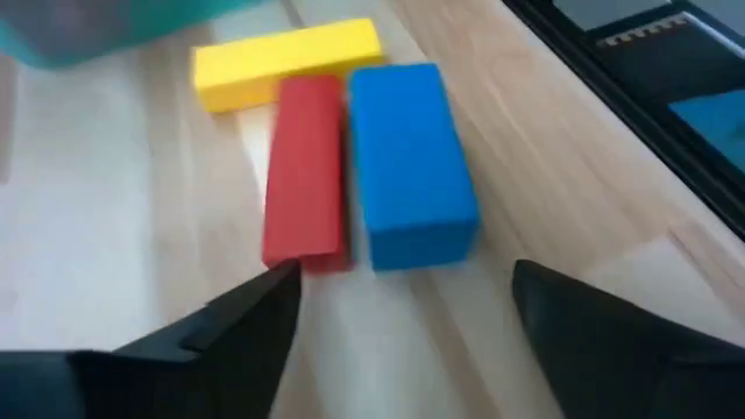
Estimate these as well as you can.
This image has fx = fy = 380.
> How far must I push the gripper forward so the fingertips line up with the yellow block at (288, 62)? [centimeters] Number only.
6.3
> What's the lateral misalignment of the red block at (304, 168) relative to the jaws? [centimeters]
left 3.3
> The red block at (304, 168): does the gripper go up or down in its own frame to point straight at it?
up
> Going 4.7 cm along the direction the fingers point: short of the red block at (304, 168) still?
no
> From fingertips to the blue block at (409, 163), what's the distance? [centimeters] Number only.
3.3
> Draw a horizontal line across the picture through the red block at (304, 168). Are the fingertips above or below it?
below
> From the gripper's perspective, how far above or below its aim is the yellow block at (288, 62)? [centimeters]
up 6.1
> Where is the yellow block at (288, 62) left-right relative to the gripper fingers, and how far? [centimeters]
left 4.5
